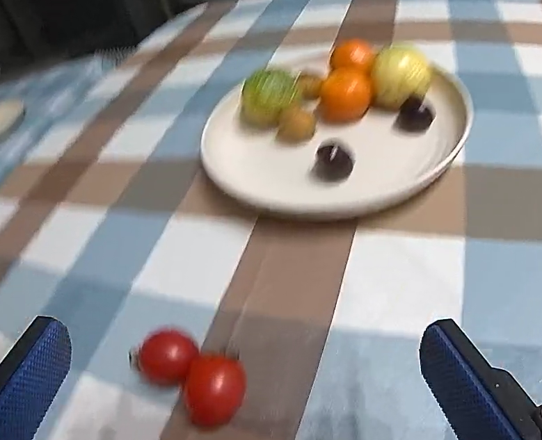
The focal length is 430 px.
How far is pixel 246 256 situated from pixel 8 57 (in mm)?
3197

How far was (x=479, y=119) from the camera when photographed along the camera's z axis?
0.306m

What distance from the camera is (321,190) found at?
293mm

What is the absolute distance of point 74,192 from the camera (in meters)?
0.382

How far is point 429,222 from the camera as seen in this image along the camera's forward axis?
9.92 inches

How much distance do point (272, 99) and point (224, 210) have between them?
0.097 meters

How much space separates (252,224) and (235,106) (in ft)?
0.432

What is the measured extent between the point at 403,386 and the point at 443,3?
0.490 metres

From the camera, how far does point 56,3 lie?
2.050 m

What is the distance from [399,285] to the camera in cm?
22.9

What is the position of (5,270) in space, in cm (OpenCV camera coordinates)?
(-23.7, 4.8, 32.8)

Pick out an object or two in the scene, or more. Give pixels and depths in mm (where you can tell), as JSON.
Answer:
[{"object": "plate", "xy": [379, 185]}, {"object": "tomatoes", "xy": [198, 373], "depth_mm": 192}]

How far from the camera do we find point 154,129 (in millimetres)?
422

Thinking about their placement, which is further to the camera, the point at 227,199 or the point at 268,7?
the point at 268,7

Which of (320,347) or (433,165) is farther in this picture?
(433,165)

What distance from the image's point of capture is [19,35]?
2.342 m

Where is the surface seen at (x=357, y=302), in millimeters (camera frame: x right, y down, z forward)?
(48, 45, 229)
